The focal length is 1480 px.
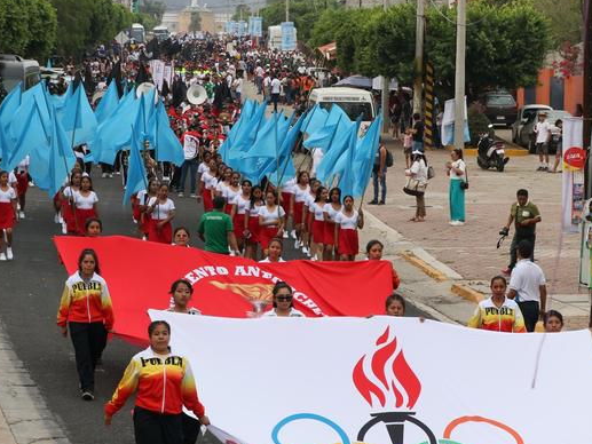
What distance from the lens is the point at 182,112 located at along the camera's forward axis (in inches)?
1766

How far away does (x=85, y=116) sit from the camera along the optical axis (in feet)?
96.4

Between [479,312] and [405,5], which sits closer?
[479,312]

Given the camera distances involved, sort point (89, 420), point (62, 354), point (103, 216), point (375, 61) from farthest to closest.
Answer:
point (375, 61), point (103, 216), point (62, 354), point (89, 420)

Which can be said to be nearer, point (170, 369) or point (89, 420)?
point (170, 369)

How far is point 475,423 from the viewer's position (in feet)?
34.7

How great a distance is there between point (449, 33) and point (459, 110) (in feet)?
45.7

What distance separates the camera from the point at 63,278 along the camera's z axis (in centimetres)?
2024

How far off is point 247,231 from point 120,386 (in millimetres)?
11438

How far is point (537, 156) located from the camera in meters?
46.1

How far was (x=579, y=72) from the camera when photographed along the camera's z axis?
52.8 meters

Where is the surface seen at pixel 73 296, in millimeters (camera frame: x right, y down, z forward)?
(-1974, 667, 13153)

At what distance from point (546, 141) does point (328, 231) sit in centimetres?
2013

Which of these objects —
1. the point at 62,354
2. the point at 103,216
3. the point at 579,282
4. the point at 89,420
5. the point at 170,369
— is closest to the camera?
the point at 170,369

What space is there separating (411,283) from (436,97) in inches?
1152

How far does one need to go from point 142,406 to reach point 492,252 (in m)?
15.8

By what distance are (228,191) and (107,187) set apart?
12.8 metres

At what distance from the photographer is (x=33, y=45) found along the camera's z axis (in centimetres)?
7762

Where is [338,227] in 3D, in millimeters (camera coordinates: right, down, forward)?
(604, 74, 21090)

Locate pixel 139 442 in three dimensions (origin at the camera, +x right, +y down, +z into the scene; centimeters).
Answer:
(-104, 146, 977)

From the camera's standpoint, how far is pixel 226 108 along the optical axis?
55294 millimetres

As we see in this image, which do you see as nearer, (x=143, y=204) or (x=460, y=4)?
(x=143, y=204)

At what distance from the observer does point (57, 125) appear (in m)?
25.0
